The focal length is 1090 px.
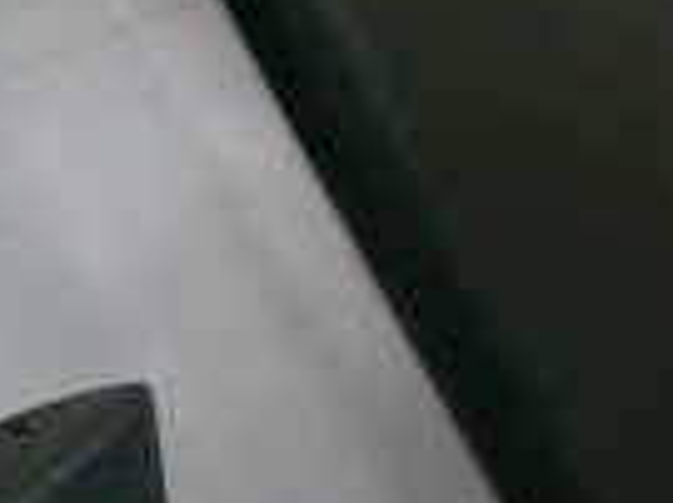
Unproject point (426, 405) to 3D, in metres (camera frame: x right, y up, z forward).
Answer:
(0.017, -0.029, 0.202)

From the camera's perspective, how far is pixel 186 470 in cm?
20.4

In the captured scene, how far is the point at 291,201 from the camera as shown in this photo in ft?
0.770

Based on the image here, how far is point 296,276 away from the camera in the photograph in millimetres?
224

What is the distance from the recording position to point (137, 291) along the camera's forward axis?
0.229 metres

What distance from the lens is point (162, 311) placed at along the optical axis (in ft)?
0.738

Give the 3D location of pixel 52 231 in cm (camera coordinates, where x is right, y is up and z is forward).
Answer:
(-5.6, 0.3, 24.1)

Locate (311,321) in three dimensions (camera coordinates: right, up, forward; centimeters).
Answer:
(-0.4, -1.4, 21.7)

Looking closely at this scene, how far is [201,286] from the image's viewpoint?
0.227 m

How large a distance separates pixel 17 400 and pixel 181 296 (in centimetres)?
3.5

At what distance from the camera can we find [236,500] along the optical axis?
19.9 centimetres

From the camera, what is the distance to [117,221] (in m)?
0.240

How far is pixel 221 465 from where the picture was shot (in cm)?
20.3

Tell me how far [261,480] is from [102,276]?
58mm
